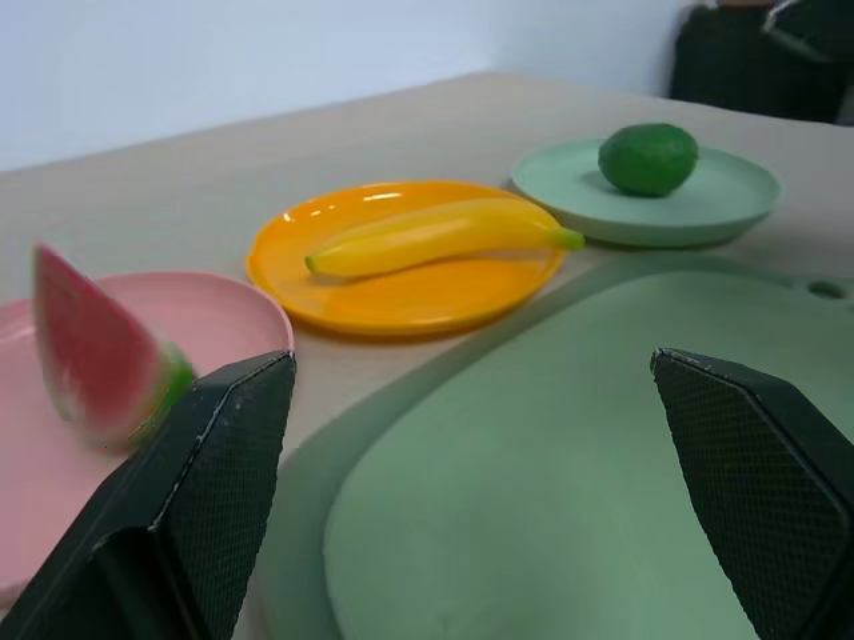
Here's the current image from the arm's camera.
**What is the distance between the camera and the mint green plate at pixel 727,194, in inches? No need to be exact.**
16 in.

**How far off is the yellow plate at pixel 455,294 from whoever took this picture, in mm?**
305 mm.

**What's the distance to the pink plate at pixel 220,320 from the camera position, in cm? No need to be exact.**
29 cm.

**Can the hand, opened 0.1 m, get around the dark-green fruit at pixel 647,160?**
Yep.

